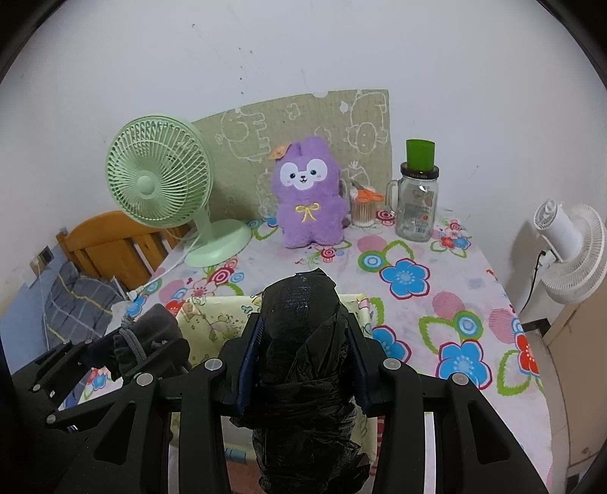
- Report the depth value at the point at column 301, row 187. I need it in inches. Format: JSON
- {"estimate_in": 16.3}
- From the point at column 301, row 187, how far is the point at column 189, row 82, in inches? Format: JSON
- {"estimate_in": 14.9}
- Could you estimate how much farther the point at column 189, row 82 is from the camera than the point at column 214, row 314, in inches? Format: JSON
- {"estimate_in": 5.2}
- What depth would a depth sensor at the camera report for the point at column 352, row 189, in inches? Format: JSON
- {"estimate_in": 18.5}
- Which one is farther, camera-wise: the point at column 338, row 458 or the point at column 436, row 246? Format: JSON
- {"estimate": "point at column 436, row 246"}
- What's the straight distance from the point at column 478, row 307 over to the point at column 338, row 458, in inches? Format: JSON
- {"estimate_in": 12.5}
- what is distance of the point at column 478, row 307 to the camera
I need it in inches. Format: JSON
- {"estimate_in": 10.6}
